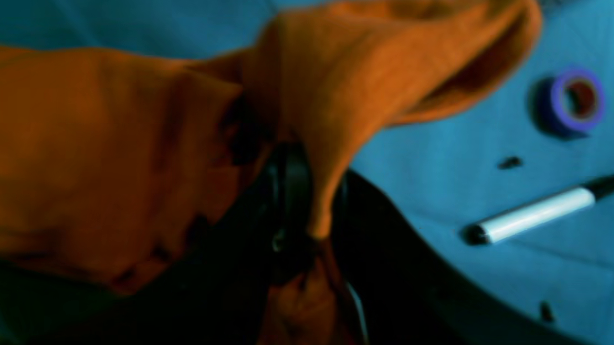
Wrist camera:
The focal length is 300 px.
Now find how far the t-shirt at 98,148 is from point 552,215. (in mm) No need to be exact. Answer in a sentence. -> The distance from point 552,215 to the t-shirt at 98,148 is 340 mm.
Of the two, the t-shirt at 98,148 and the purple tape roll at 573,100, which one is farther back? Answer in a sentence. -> Between the t-shirt at 98,148 and the purple tape roll at 573,100, the more distant from the lens is the purple tape roll.
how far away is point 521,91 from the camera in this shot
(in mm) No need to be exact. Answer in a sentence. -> Judging by eye, point 521,91 is 258 mm from the camera.
